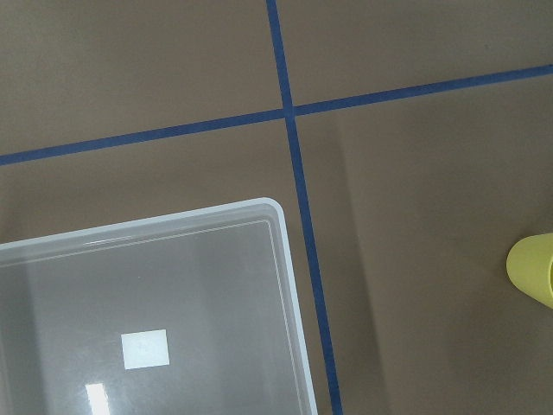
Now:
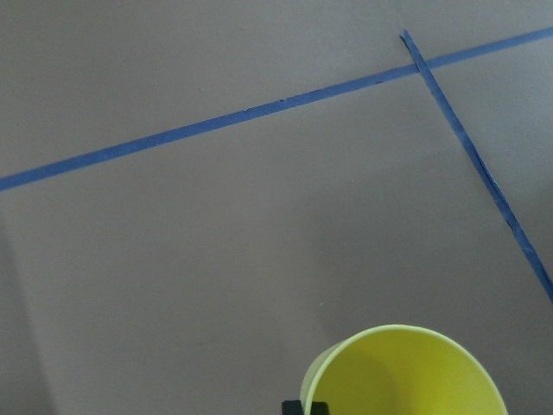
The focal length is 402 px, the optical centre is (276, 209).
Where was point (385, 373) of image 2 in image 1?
out of view
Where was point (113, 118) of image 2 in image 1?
[419, 62]
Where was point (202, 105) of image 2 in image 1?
[488, 60]
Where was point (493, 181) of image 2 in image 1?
out of view
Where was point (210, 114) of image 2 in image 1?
[492, 69]
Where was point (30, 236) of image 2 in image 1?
[357, 146]
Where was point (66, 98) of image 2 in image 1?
[386, 40]
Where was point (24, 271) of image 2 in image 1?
[352, 169]
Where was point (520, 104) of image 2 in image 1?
out of view
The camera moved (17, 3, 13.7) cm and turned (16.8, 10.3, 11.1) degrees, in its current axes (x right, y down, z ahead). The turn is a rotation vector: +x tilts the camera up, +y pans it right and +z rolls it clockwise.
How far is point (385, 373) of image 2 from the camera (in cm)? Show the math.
In image 1: out of view, so can't triangulate
Depth ≈ 21.6 cm
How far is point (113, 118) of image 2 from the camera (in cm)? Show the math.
In image 1: (419, 62)
Lens distortion: small
Without the rotation = (419, 62) rotated by (-16.8, -10.3, -11.1) degrees = (319, 173)
Parallax in x = 319 - 113 = 206 px
Pixels from centre = 319 - 276 = 43 px
Depth = (focal length * move right - pixels from centre * move ahead) / parallax = (402 * 17 - 43 * 13.7) / 206 = (6834 - 589.1) / 206 = 6244.9 / 206 = 30.3 cm
